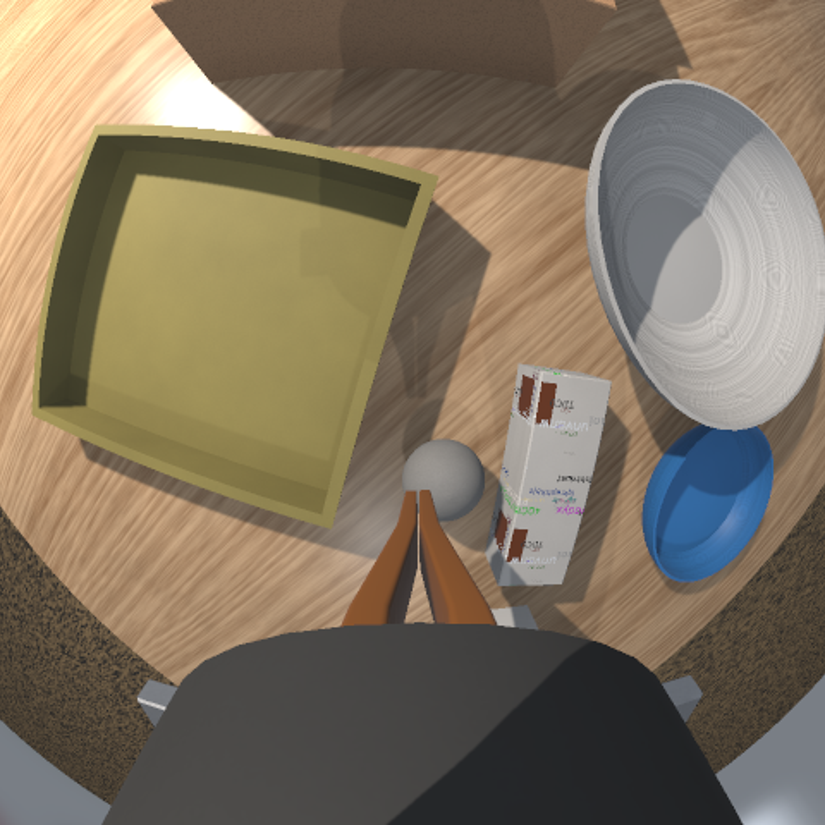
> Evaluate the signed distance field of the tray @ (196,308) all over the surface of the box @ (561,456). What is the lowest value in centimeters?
7 centimeters.
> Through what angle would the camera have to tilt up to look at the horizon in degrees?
77°.
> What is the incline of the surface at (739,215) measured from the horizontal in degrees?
38°.
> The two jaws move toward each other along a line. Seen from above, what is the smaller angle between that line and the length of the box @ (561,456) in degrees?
83°.
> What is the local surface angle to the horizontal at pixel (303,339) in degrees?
0°.
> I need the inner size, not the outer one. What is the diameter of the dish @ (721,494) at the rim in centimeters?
11 centimeters.
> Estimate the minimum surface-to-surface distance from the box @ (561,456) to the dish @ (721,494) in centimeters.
5 centimeters.
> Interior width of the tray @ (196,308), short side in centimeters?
15 centimeters.
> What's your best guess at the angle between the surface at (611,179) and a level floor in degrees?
43°.
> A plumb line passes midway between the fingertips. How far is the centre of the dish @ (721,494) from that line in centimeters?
19 centimeters.
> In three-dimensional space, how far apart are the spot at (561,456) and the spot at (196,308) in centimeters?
19 centimeters.
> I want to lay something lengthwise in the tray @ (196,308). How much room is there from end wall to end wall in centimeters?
18 centimeters.
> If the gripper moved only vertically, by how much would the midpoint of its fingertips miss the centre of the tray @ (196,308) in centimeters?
13 centimeters.
